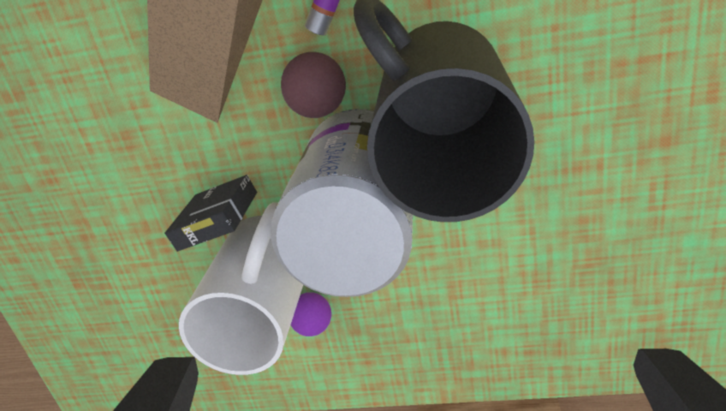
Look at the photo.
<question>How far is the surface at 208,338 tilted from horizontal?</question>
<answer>90°</answer>
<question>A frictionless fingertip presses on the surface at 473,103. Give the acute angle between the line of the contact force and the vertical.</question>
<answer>0°</answer>
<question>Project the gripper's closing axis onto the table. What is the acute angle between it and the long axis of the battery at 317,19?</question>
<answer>65°</answer>
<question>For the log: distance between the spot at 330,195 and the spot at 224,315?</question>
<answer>170 mm</answer>
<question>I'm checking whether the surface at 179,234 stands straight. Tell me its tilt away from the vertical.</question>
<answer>88°</answer>
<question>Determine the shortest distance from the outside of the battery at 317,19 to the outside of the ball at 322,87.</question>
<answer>10 mm</answer>
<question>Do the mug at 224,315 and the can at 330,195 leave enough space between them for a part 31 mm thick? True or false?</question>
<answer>false</answer>
